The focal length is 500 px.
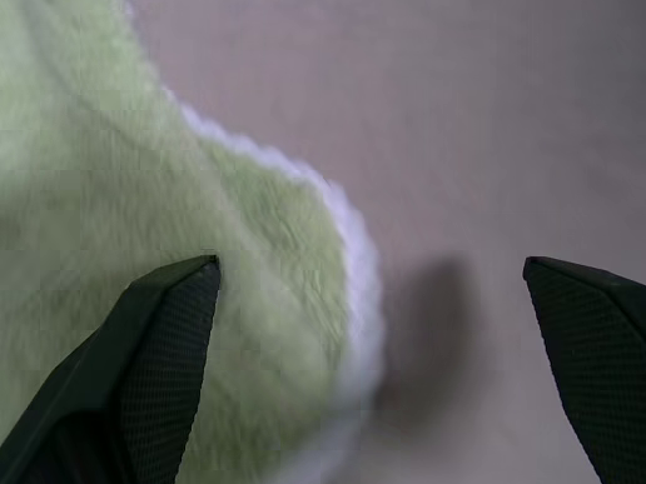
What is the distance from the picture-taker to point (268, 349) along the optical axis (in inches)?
3.96

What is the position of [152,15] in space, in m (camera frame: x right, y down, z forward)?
(-0.047, -0.063, 0.135)

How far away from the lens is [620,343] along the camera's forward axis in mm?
72

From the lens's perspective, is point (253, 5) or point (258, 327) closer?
point (258, 327)

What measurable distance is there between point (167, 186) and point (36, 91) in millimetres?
41

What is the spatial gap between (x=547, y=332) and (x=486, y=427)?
0.029 metres

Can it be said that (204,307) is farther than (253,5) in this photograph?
No

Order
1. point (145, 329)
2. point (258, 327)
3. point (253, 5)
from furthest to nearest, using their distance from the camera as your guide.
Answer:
point (253, 5) → point (258, 327) → point (145, 329)

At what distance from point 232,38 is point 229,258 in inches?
2.73

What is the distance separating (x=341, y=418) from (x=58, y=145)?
0.285 feet

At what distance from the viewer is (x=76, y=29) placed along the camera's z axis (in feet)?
0.391

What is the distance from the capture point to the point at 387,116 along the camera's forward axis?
134 mm

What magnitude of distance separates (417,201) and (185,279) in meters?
0.066

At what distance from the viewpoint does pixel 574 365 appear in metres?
0.085

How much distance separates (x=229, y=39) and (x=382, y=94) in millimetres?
45

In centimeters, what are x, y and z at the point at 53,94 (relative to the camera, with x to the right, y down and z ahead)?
(-6.3, -3.4, 11.3)

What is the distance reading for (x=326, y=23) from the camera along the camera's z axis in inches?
5.59

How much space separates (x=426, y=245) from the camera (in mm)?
123

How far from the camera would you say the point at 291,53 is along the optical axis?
0.452 ft

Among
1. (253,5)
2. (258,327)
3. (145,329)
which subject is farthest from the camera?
(253,5)

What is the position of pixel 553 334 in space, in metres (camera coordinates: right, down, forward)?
(0.044, 0.018, 0.093)

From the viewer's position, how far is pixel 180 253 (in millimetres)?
103
